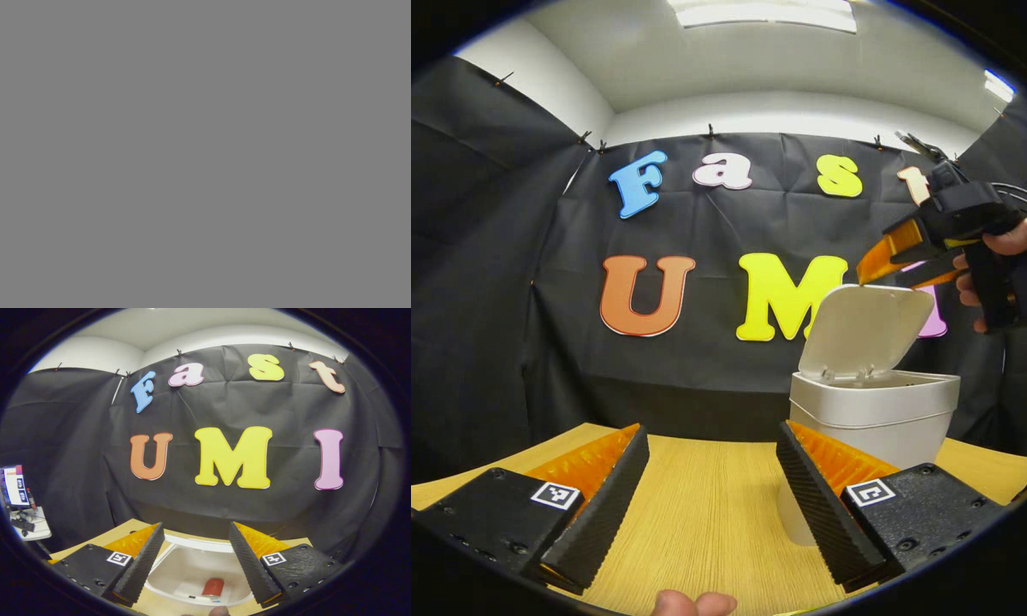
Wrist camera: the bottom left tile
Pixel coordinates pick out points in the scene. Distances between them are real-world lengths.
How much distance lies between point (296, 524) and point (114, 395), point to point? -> About 1.684 meters apart.
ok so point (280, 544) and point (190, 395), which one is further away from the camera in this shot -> I'd go with point (190, 395).
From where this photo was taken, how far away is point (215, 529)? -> Around 0.621 meters.
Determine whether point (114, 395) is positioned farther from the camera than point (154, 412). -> yes
